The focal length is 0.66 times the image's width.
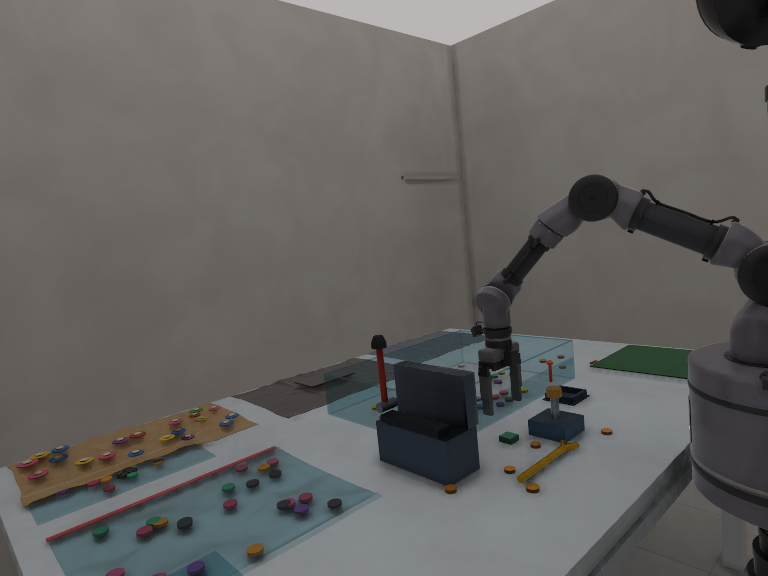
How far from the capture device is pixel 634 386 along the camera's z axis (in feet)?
5.145

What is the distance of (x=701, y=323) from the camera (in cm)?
263.1

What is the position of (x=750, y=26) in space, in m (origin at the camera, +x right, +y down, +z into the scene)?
(0.572, -0.408, 0.802)

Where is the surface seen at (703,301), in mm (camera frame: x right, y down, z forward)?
(1624, 69, 2609)

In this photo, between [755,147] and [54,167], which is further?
[755,147]

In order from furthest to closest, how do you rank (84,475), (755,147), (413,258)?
1. (413,258)
2. (755,147)
3. (84,475)

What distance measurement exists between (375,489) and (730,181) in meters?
2.346

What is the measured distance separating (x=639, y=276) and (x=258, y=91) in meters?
2.233

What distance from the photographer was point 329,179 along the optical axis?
9.256 ft

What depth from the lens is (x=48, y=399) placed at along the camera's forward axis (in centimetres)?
194.1

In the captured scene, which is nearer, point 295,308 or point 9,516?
point 9,516

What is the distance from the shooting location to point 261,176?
99.97 inches

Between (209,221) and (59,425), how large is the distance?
102.1 cm

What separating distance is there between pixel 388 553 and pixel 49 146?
1925mm

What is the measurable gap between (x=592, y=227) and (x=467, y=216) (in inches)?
35.57

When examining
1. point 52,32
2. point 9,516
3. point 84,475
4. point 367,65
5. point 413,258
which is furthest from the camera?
point 413,258

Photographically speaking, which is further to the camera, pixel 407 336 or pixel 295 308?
pixel 407 336

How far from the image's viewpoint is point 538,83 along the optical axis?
3.082 metres

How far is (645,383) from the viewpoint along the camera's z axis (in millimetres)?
1585

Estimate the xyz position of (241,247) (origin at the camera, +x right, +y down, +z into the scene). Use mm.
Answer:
(-686, -195, 2470)

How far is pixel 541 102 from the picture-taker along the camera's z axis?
308.6cm

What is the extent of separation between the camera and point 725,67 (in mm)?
2399

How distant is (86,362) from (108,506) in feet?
3.475
